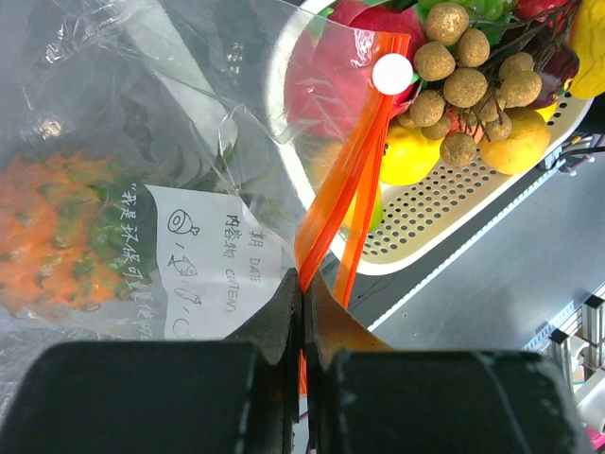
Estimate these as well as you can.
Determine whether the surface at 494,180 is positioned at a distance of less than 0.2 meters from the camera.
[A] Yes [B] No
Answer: B
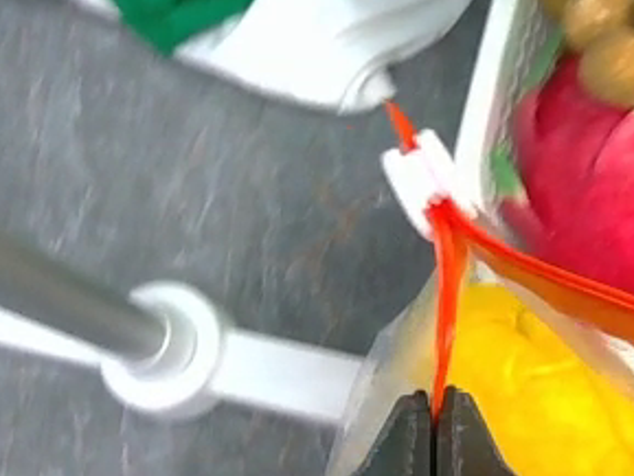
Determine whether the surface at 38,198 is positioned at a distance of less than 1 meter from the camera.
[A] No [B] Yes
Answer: B
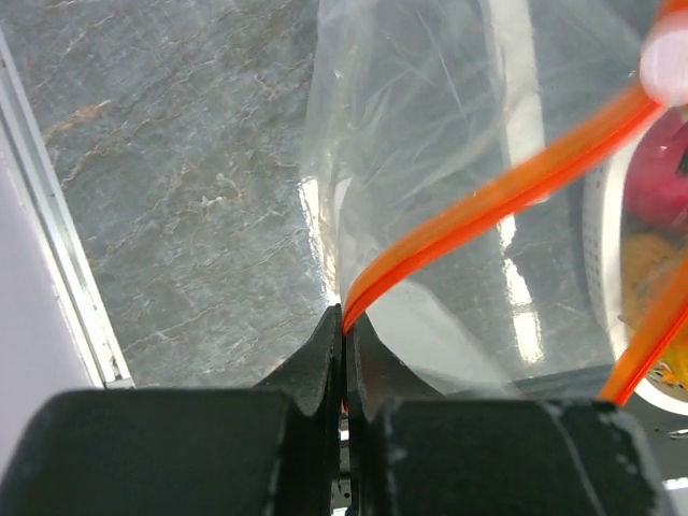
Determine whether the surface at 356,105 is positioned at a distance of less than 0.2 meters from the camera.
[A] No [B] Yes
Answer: A
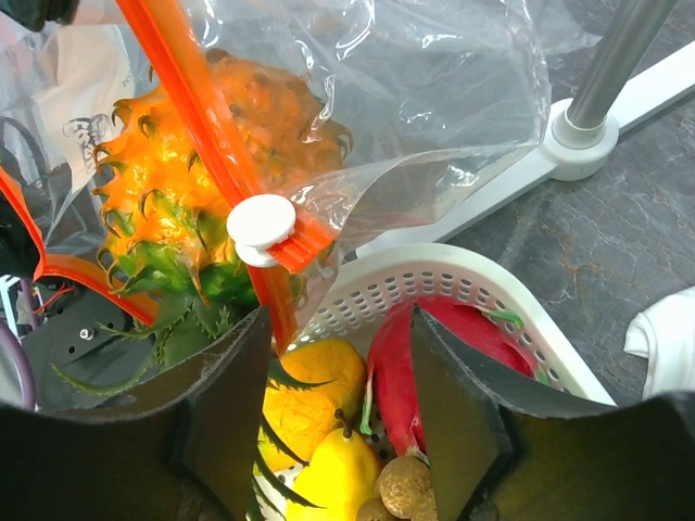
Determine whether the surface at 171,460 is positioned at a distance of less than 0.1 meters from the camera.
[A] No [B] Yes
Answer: B
